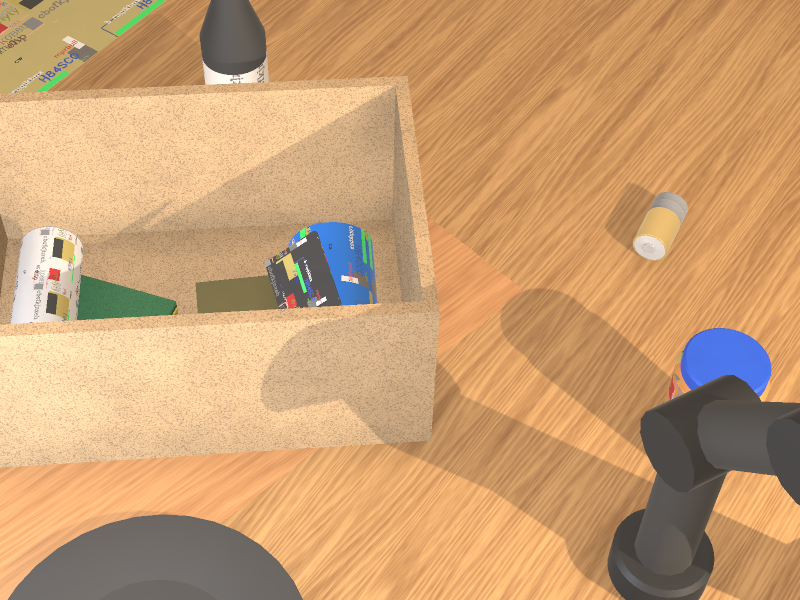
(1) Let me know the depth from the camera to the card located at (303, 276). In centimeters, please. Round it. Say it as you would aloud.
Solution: One hundred six centimetres.
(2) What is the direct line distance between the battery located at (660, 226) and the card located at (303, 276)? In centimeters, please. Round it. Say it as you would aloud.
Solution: Thirty-five centimetres.
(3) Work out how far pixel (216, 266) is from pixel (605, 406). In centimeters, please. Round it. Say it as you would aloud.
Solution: Thirty-seven centimetres.
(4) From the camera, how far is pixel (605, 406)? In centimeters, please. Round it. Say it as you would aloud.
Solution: One hundred thirteen centimetres.
